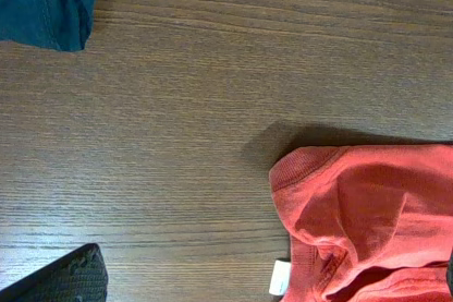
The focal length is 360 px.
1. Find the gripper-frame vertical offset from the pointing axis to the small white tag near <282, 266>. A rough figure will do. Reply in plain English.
You'd move 6 inches down.
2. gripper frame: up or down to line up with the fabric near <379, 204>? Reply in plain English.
It's down.
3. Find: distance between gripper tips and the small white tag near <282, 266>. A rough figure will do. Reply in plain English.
8 inches in a straight line.
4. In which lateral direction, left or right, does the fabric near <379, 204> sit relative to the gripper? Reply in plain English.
Hmm, right.
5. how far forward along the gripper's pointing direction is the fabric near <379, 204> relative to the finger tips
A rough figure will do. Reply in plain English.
The fabric near <379, 204> is 5 inches ahead.
